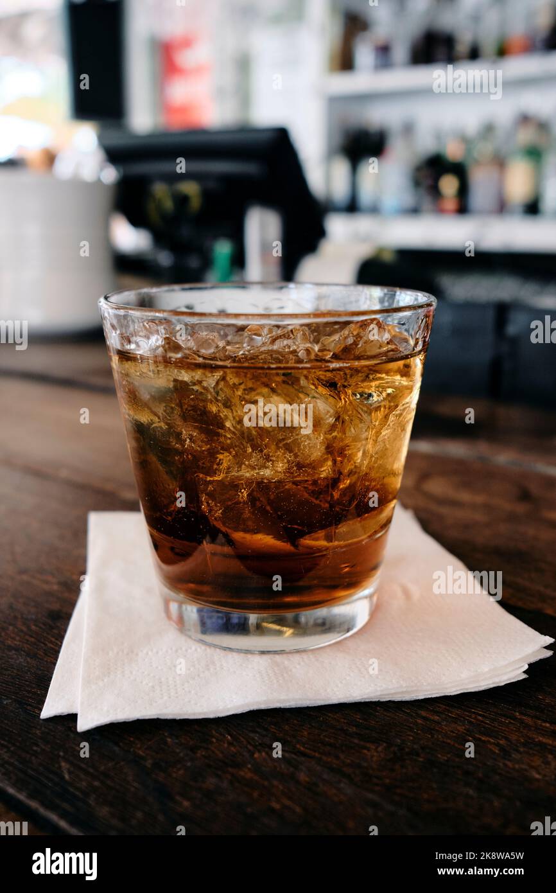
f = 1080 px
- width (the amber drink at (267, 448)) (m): 0.096
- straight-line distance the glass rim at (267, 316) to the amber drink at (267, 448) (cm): 4.0
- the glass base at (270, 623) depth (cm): 29.0
